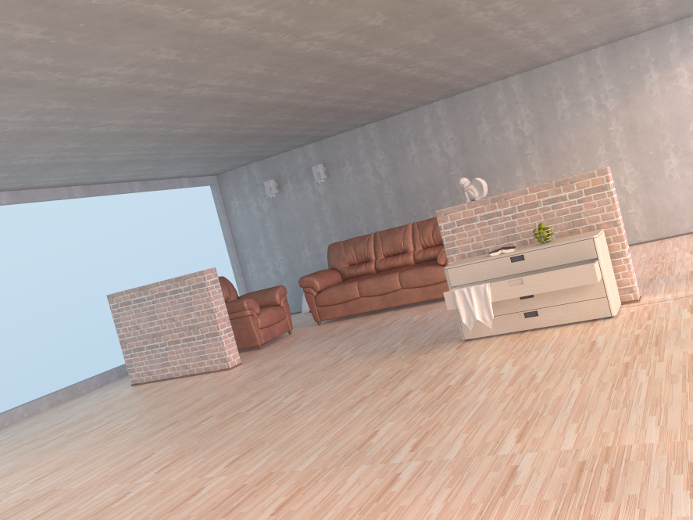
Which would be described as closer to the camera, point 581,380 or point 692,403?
point 692,403

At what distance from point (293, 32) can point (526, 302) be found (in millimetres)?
2574

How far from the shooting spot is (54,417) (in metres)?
6.98

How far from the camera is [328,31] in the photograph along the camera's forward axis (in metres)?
4.88

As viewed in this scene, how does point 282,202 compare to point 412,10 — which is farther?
point 282,202

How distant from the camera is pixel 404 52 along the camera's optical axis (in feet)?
20.1

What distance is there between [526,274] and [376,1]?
7.53 ft

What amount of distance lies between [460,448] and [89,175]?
21.2 ft

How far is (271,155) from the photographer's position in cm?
1057

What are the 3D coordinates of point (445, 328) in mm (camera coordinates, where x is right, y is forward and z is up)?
(905, 6307, -620)

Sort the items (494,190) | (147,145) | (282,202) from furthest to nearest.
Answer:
(282,202), (494,190), (147,145)

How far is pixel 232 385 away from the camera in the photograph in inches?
245

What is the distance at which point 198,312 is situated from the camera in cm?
720

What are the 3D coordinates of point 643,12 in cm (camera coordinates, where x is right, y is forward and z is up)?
(301, 704, 251)

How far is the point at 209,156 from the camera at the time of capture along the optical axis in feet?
29.8

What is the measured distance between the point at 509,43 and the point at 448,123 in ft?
8.56

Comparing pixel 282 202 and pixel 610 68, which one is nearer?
pixel 610 68

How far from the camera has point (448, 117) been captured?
9.44 meters

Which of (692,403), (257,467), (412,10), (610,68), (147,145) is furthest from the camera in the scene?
(610,68)

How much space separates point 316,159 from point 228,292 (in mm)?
2763

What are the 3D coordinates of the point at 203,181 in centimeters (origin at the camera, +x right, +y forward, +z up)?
(-226, 1097, 125)

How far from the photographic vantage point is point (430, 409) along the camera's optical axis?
389cm

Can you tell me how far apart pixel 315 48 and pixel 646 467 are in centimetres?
385
